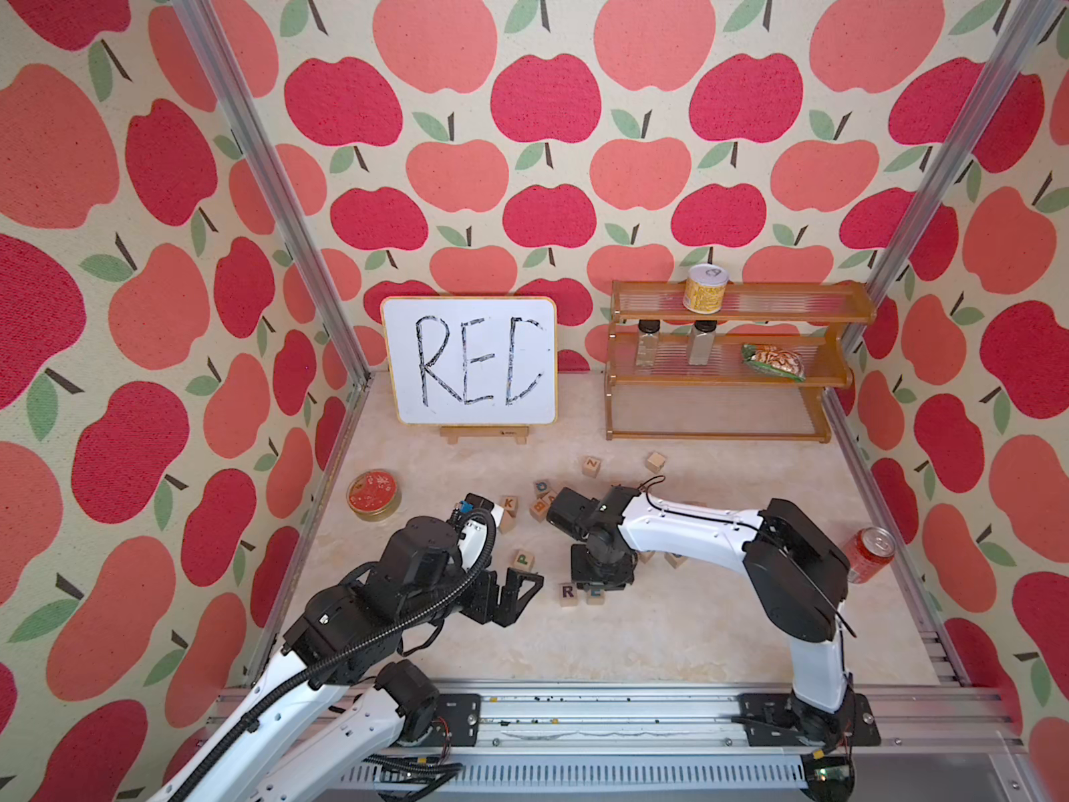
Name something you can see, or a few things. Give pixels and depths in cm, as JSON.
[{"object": "green snack packet", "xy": [780, 362], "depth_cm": 96.4}, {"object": "wooden whiteboard easel stand", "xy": [453, 434], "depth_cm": 106.3}, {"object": "wooden block letter Z", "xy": [590, 465], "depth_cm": 102.3}, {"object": "whiteboard with REC writing", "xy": [455, 361], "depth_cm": 100.6}, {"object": "wooden two-tier shelf", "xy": [722, 335], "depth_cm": 118.6}, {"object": "round red tin", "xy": [375, 495], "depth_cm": 96.4}]
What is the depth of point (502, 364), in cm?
100.7
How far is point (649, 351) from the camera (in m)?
0.998
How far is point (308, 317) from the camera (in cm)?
105.5
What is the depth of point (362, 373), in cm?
123.9
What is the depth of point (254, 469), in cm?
85.1
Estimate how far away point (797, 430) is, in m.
1.122
